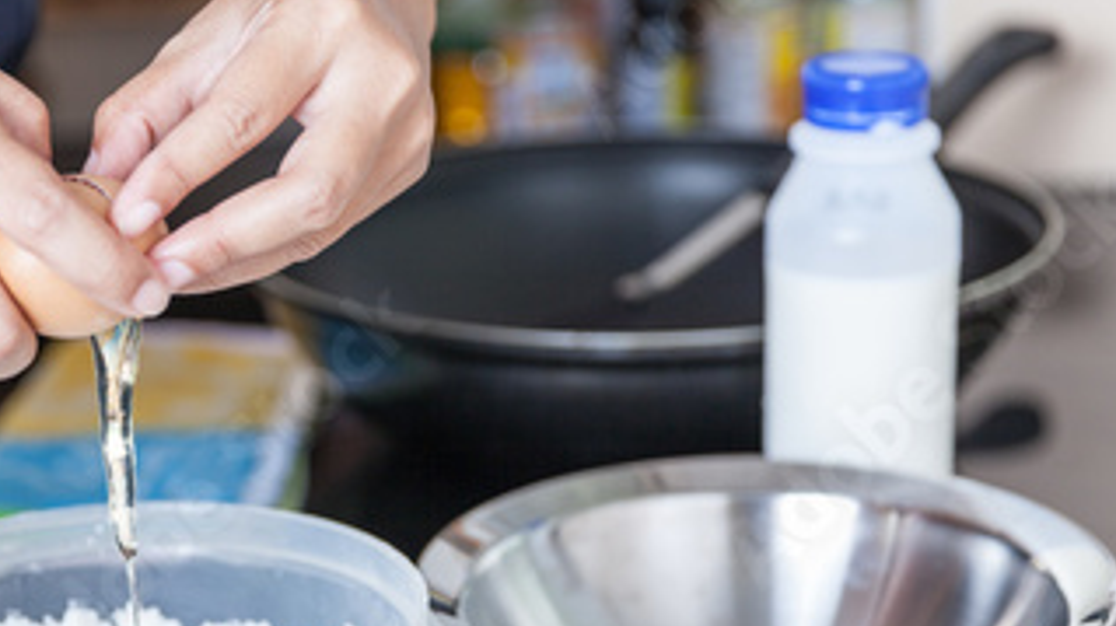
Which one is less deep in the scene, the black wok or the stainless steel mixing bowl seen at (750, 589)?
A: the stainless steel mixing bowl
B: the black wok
A
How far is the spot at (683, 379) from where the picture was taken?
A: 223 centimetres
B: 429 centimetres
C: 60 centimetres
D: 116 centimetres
D
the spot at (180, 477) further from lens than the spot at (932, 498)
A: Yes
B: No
A
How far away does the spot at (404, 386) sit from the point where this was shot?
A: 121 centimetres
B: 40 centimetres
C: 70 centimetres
A
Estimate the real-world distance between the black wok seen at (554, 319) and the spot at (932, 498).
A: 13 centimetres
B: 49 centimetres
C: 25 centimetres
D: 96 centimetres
C
